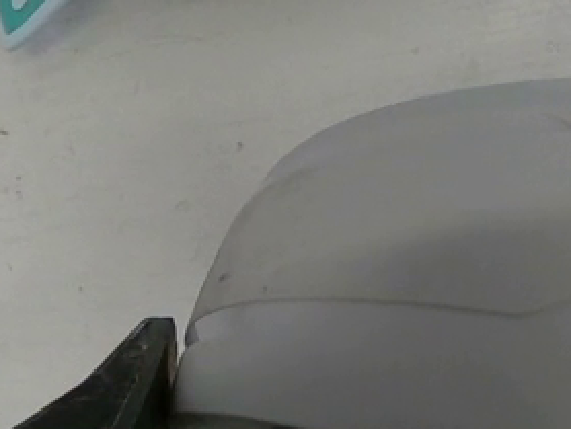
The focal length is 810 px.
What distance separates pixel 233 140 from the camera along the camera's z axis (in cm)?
28.8

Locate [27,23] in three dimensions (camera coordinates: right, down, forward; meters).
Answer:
(-0.086, -0.064, 0.268)

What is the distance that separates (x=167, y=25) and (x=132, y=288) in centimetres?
10.0

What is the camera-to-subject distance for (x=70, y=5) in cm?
29.0

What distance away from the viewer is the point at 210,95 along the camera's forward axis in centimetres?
28.6

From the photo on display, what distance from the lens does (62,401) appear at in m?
0.101

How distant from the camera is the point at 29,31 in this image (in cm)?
26.9

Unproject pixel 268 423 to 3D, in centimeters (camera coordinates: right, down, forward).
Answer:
(-0.2, 2.6, 9.7)

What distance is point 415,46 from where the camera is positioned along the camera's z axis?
266mm

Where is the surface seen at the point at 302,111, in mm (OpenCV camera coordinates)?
(6, -35, 279)

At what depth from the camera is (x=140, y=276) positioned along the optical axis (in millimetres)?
308

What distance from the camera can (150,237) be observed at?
0.994 ft

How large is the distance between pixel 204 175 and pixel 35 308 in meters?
0.094

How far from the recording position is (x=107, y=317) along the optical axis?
1.034ft
